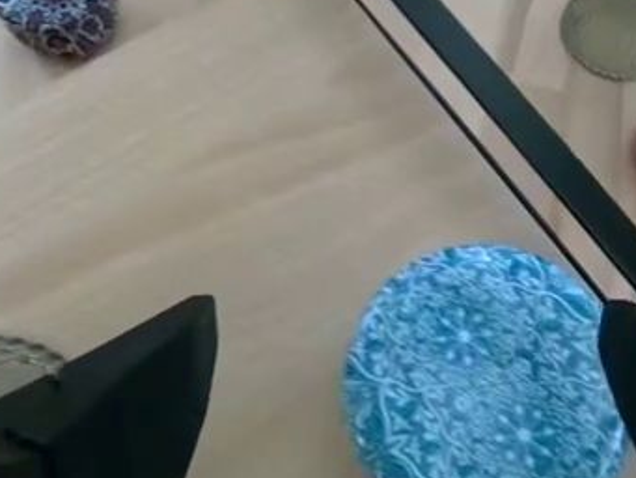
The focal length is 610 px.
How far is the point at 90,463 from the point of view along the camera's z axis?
0.068 meters

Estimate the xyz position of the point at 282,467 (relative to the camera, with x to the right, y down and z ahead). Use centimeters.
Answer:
(-0.9, 5.9, 15.8)

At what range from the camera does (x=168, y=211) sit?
0.601 ft

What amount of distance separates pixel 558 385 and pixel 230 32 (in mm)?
148

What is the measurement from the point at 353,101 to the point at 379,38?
0.026m

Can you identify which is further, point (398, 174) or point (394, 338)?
point (398, 174)

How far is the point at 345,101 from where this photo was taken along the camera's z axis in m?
0.191

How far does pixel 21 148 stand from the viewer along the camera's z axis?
7.52 inches

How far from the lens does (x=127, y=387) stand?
0.075 metres

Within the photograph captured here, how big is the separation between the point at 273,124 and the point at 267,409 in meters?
0.086

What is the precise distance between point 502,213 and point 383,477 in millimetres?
88

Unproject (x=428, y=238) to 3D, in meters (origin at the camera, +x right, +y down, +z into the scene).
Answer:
(0.032, 0.000, 0.175)

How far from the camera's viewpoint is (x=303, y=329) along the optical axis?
16.9cm

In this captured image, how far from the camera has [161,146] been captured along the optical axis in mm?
190

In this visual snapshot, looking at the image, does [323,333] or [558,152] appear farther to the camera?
[323,333]

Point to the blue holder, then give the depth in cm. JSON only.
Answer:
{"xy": [483, 393], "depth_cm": 12.7}

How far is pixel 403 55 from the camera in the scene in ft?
0.645
